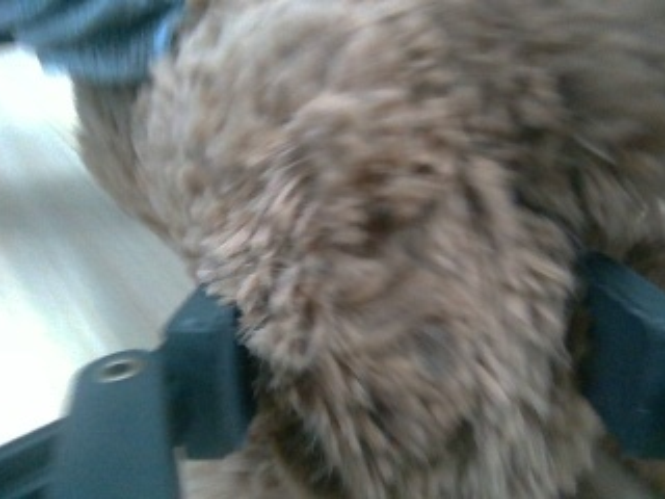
How far away from the viewer does the spot at (x=433, y=414) sit? Round it.
7 centimetres
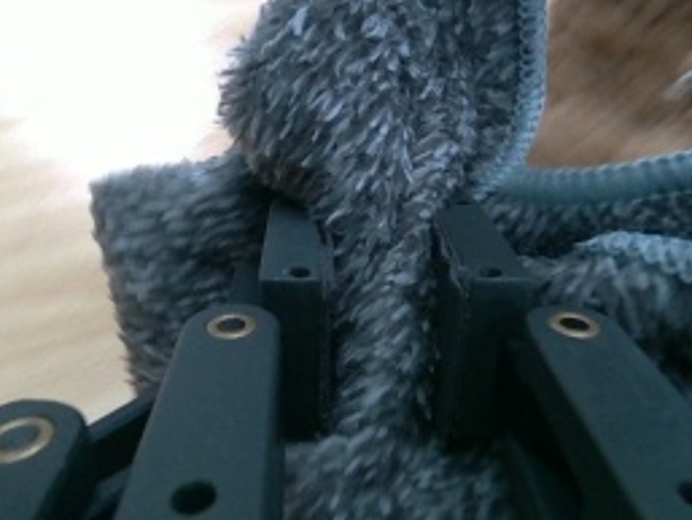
How far away from the viewer does the spot at (x=461, y=392) sit? Round it.
9 centimetres
